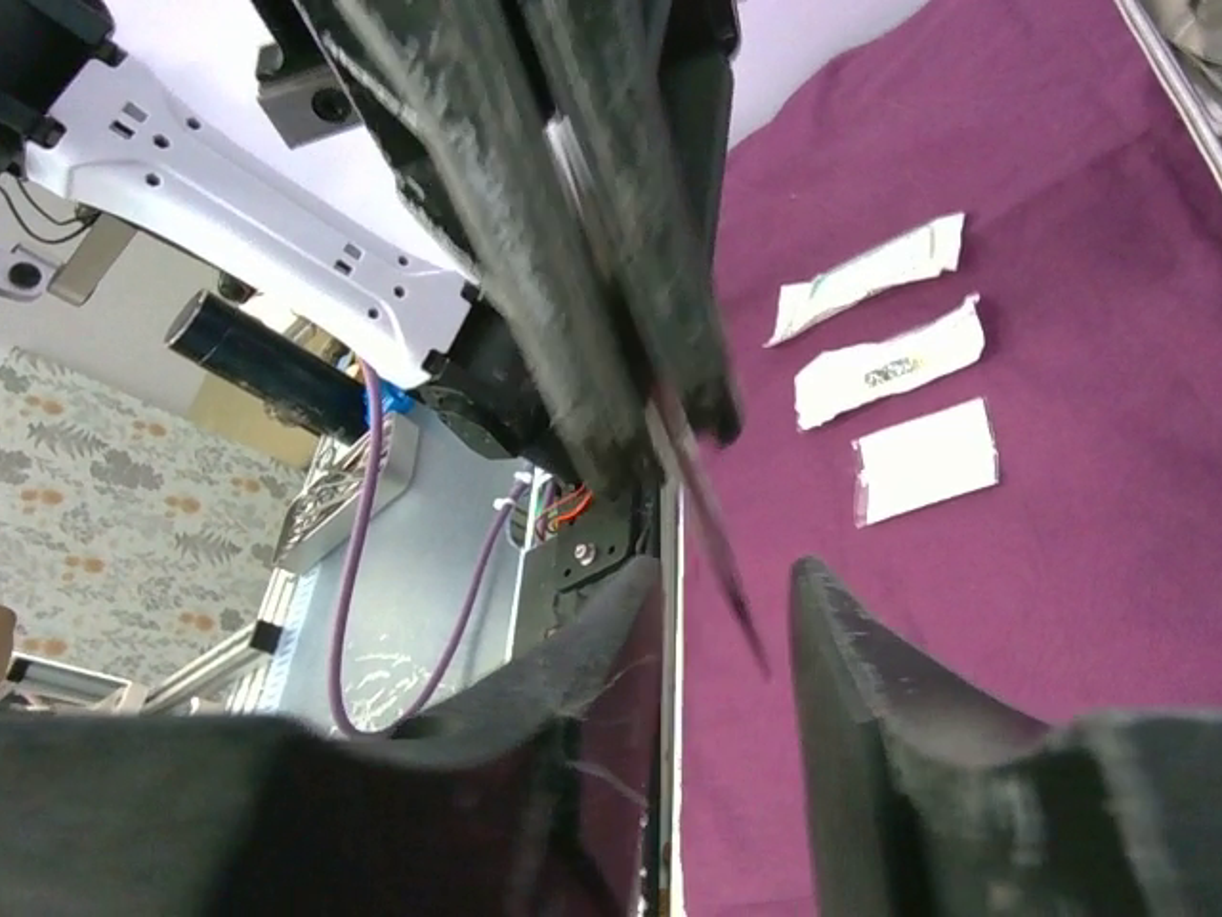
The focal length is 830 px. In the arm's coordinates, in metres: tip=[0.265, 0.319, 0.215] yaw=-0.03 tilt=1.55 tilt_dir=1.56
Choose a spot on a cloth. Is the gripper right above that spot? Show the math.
Cloth: at (1190, 564)
Spot straight below the gripper: (1108, 819)
Offset right in the image ≈ 0.052 m
Offset up in the image ≈ 0.078 m
Image right, in the arm's axes = (cos(yaw), sin(yaw)) = (cos(-0.03), sin(-0.03)) = (1.000, -0.030)
Image up, in the arm's axes = (-sin(yaw), cos(yaw)) = (0.030, 1.000)
Move = offset right × image right + offset up × image up = 0.052 × (1.000, -0.030) + 0.078 × (0.030, 1.000) = (0.054, 0.076) m
Goal = tip + move = (0.265, 0.319) + (0.054, 0.076) = (0.319, 0.395) m
Distance to move = √(0.054² + 0.076²) = 0.093 m
Lined up (within 0.02 m)? 0.093 ≥ 0.02, so no
